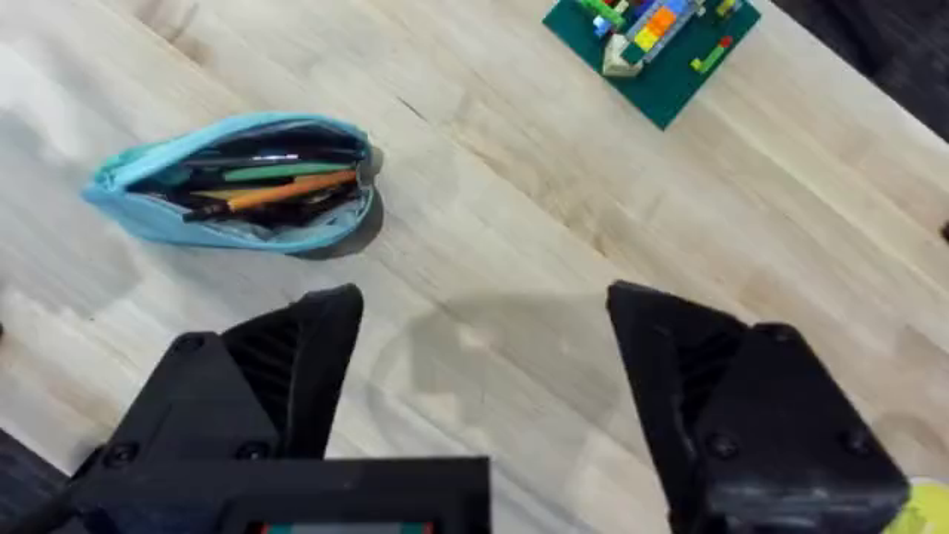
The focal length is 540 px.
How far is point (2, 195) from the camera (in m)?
0.484
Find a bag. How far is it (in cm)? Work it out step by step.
Position in the image: (146, 214)
Edges: (224, 247), (233, 118)
Apparent span = sqrt((233 - 224)**2 + (247 - 118)**2) = 129 px
Physical span ~ 10.1 cm
Depth = focal length * physical span / apparent span = 540 * 10.1 / 129 = 42.3 cm
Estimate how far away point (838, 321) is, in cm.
54.2
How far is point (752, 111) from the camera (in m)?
0.545
